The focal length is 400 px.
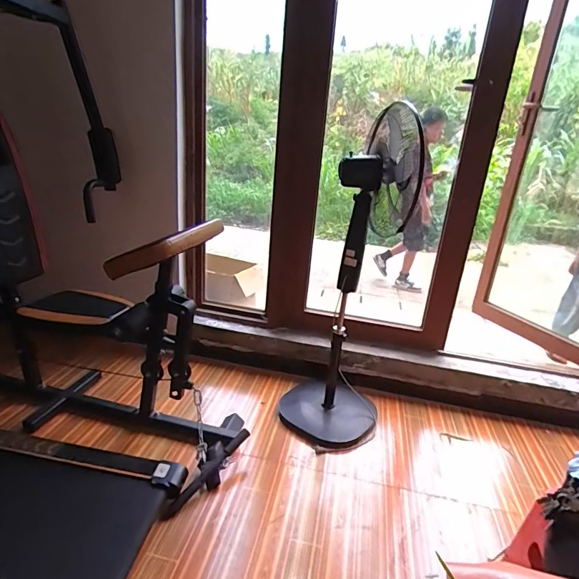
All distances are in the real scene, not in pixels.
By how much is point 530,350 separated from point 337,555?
1793 mm

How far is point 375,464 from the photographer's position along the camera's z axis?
5.116ft

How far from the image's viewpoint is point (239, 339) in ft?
7.08

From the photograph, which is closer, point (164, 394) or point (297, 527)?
point (297, 527)

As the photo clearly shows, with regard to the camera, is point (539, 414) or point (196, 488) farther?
point (539, 414)

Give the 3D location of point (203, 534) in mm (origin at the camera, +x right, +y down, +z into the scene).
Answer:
(-267, 759, 1243)

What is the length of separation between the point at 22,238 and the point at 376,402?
1.69 m

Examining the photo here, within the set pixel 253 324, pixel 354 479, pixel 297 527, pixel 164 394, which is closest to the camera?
pixel 297 527

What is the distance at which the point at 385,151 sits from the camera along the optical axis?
155.6 cm

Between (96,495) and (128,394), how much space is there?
58.1 centimetres

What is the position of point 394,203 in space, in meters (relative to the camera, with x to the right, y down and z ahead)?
(0.405, -0.331, 1.540)

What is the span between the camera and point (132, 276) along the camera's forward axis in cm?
203.2

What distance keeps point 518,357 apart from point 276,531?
6.041ft

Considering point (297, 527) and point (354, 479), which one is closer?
point (297, 527)

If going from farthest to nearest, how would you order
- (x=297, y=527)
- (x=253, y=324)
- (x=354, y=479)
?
(x=253, y=324), (x=354, y=479), (x=297, y=527)

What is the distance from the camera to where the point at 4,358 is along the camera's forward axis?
1878mm

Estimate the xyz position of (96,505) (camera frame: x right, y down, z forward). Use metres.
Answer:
(-0.616, 0.687, 1.278)

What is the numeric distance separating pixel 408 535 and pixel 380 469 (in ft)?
0.85

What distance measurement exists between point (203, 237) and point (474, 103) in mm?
1465

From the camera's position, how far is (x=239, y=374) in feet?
6.87

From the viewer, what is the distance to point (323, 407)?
1.80 metres

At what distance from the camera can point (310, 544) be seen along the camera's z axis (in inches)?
48.82

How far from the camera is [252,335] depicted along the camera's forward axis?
212.9 centimetres
